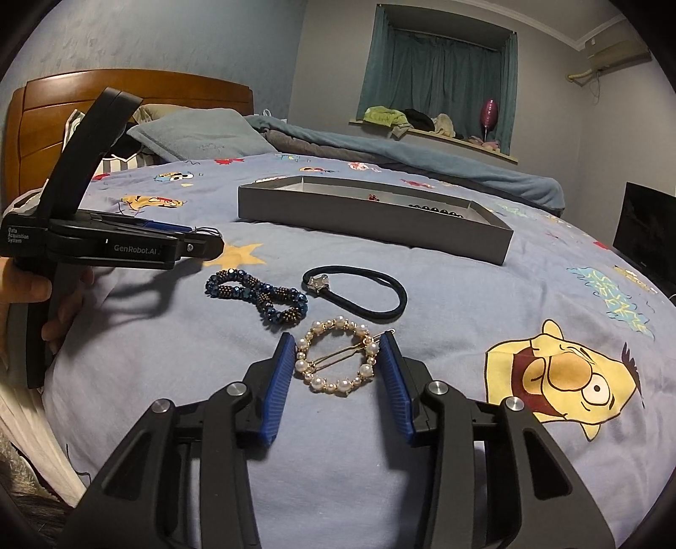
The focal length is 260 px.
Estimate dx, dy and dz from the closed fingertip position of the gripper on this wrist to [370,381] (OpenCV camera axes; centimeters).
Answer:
(1.5, 1.0, -2.1)

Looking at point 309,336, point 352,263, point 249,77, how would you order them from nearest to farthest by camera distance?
1. point 309,336
2. point 352,263
3. point 249,77

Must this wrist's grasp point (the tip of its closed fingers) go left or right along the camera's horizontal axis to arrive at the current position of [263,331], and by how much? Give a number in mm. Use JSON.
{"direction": "left", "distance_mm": 39}

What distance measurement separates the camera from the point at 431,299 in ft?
0.486

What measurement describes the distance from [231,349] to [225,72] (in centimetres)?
201.9

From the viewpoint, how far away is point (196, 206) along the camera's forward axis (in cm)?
31.8

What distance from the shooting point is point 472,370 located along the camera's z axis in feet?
0.343

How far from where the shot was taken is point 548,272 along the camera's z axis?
213 millimetres

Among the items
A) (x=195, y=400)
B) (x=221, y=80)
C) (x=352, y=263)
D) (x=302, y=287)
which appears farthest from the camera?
(x=221, y=80)

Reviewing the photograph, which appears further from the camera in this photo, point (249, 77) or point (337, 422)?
point (249, 77)

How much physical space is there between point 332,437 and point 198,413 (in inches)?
1.91

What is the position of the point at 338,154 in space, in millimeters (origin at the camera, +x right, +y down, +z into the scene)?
(18, -615, 1208)

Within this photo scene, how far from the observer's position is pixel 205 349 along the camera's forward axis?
4.54 inches

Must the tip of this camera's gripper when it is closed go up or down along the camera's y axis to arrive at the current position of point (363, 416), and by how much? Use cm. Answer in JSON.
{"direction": "down", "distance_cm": 1.9}

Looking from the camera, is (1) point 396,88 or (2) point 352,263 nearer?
(2) point 352,263

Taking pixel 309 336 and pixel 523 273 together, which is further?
pixel 523 273

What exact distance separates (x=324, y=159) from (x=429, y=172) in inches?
19.82

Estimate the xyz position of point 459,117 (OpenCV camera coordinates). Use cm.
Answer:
(140.0, -177.8, 226.2)

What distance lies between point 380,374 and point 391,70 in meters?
3.135

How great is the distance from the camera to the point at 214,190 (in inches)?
16.26

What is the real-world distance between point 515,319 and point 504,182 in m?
1.216

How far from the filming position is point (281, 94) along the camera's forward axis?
6.589 feet

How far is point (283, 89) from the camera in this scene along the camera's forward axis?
78.95 inches

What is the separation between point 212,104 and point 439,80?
7.880 feet

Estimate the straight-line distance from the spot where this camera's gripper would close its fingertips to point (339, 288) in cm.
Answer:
3.8

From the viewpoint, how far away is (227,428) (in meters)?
0.059

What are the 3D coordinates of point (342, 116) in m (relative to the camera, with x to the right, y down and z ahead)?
(0.071, -1.534, 2.160)
